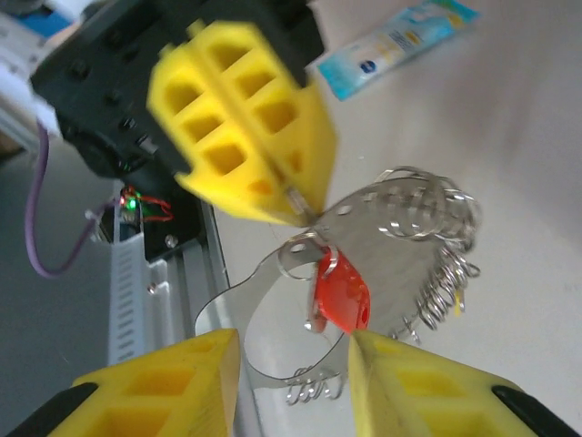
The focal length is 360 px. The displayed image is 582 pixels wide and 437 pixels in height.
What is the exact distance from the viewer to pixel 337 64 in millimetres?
445

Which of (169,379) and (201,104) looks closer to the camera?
(169,379)

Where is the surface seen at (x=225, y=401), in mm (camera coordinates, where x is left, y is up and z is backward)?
(14, -40, -78)

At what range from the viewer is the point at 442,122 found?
34.4 cm

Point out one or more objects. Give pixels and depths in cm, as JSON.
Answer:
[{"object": "blue packet", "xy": [390, 41], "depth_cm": 41.8}]

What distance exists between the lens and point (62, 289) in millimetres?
404

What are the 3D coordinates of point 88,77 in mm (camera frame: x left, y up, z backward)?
(69, 48, -122)

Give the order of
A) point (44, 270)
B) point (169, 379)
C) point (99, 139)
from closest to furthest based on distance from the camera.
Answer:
point (169, 379)
point (99, 139)
point (44, 270)

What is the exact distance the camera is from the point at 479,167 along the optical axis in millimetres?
302

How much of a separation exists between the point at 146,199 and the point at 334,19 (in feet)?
1.235

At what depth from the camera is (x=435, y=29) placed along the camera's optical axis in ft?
1.309

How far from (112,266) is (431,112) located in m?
0.378

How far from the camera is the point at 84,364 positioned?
335 millimetres

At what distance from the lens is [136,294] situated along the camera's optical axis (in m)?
0.361

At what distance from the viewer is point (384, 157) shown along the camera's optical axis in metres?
0.346

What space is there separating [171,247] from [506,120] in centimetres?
34.1

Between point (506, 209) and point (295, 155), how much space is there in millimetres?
236

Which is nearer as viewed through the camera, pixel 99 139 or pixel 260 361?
pixel 260 361
